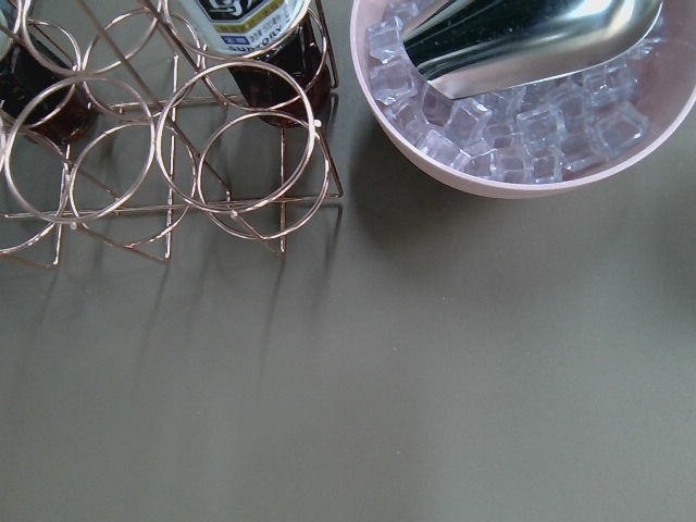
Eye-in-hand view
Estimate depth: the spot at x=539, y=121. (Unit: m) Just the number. 0.314
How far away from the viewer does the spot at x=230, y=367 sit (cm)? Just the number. 36.5
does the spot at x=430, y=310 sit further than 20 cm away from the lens yes
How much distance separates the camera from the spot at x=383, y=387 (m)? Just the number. 0.351
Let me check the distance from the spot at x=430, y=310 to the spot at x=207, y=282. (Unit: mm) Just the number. 167
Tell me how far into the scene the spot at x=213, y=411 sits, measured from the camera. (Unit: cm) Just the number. 36.0
